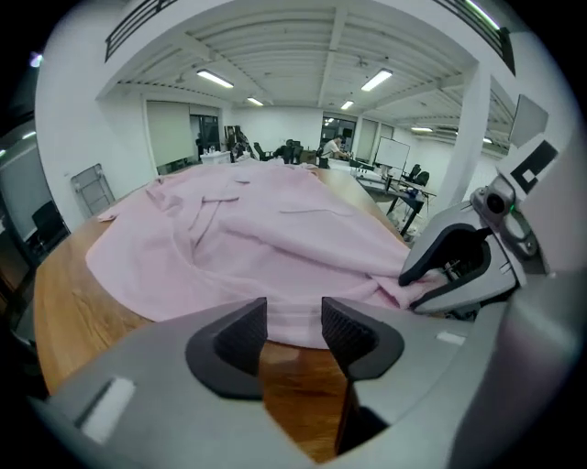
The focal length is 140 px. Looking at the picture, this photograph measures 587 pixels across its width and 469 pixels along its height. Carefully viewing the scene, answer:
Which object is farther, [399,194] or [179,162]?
[179,162]

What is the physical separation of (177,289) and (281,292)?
11.3 cm

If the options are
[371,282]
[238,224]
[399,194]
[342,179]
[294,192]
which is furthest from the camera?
[399,194]

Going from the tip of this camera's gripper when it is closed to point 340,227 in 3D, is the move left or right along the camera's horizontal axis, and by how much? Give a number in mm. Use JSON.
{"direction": "right", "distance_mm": 69}

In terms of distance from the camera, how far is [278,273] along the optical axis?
0.152 m

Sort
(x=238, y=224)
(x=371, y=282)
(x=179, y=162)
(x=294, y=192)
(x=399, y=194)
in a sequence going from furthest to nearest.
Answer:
(x=179, y=162) → (x=399, y=194) → (x=294, y=192) → (x=238, y=224) → (x=371, y=282)

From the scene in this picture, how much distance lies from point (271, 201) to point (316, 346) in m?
0.258

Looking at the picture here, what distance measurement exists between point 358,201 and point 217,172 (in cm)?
53.3

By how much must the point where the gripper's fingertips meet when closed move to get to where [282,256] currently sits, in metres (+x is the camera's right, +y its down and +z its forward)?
(-0.019, -0.024, 0.058)

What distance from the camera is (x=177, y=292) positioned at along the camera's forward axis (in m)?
0.115

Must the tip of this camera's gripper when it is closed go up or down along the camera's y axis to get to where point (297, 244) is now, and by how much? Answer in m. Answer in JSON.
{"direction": "up", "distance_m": 0.038}

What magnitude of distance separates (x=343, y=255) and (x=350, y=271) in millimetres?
21

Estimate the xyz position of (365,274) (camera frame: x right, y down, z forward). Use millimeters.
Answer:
(87, 50, 148)

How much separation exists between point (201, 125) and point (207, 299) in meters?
6.120

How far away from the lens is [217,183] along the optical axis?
0.390m

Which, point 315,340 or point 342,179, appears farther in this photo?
point 342,179

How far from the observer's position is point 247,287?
13.5 cm

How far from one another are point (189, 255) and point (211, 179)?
37.8 centimetres

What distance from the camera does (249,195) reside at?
0.298 m

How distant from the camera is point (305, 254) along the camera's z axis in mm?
163

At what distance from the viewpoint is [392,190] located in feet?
4.084

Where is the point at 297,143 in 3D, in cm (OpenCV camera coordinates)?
(18.6, -255.2, 357.8)

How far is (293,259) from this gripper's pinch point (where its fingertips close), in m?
0.058

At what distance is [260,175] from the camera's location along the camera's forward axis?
0.385m

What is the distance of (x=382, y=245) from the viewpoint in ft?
0.582

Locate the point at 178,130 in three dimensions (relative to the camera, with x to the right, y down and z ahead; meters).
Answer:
(-3.336, -3.012, 2.839)
